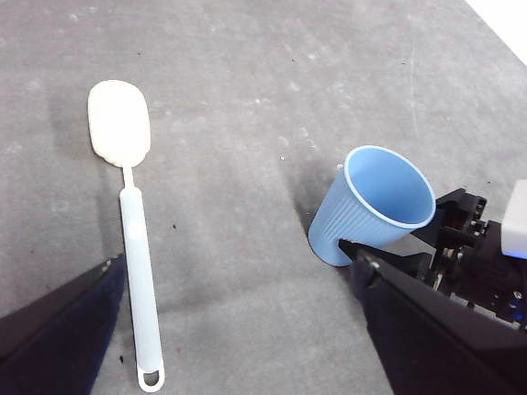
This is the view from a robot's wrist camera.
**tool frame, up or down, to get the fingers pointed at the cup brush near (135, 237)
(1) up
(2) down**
2

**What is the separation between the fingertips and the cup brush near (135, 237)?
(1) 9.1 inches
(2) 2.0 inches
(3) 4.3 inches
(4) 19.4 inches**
1

